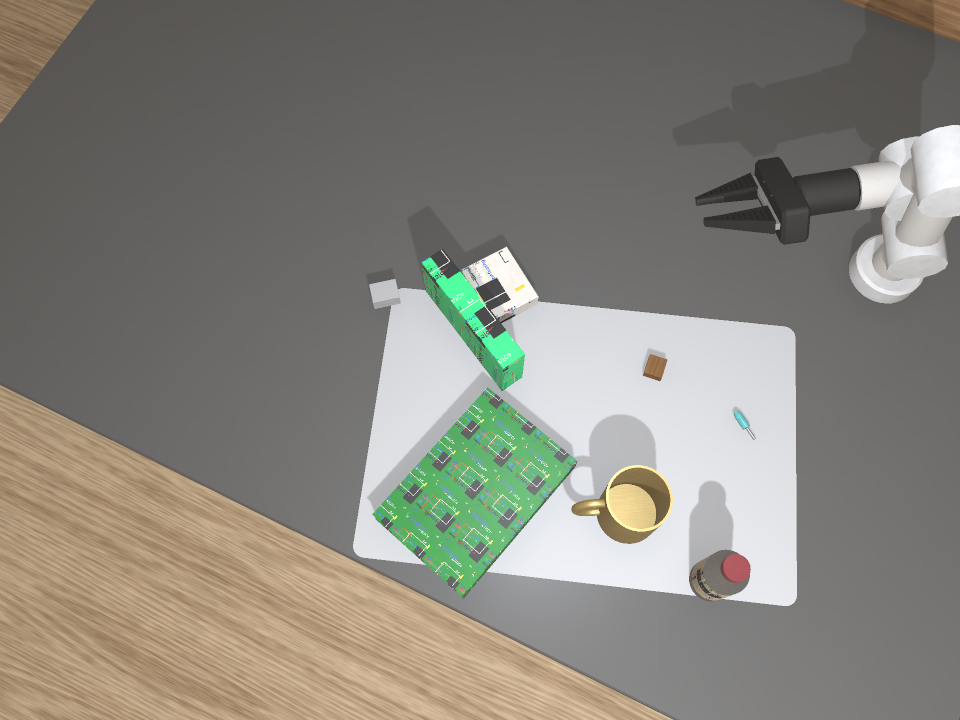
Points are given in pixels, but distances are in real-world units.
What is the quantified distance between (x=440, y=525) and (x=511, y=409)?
0.173m

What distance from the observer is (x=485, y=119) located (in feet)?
4.394

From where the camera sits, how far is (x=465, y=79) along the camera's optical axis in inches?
53.69

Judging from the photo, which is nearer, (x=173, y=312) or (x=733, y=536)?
(x=733, y=536)

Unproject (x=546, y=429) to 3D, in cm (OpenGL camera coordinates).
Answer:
(8.7, -9.1, -117.6)

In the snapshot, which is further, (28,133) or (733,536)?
(28,133)

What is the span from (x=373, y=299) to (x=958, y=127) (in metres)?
0.728

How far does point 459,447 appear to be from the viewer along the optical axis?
3.722 feet

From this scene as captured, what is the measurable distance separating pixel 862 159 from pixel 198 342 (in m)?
0.984

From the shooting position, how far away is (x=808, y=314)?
1.229 m

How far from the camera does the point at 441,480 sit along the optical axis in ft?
3.676

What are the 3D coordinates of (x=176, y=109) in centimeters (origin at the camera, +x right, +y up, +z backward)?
(-45.6, 37.6, -134.9)

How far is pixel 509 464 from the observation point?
112.7cm

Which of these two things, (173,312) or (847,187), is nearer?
(847,187)

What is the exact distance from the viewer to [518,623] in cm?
109.5

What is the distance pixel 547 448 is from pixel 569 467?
0.036 m

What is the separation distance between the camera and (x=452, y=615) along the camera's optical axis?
1.792m
